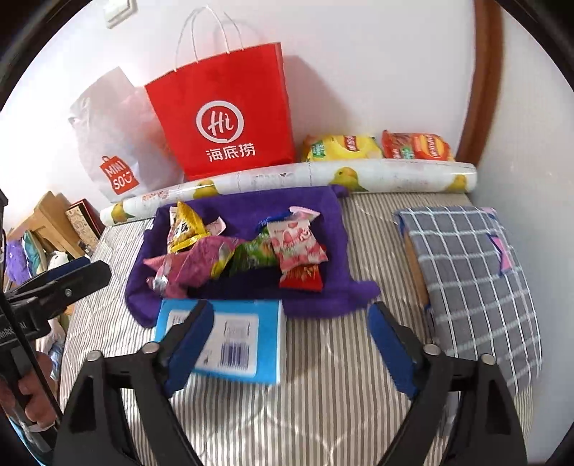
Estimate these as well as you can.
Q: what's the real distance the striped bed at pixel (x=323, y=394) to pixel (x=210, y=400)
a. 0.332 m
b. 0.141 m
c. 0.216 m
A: b. 0.141 m
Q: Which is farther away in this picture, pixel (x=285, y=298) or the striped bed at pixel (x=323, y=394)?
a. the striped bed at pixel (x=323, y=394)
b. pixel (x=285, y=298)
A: b. pixel (x=285, y=298)
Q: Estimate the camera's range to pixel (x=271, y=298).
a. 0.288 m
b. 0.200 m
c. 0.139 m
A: a. 0.288 m
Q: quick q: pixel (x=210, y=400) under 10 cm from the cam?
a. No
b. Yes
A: a. No
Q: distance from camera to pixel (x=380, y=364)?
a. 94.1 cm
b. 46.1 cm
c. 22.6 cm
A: c. 22.6 cm
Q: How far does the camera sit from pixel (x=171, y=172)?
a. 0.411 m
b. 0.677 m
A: a. 0.411 m
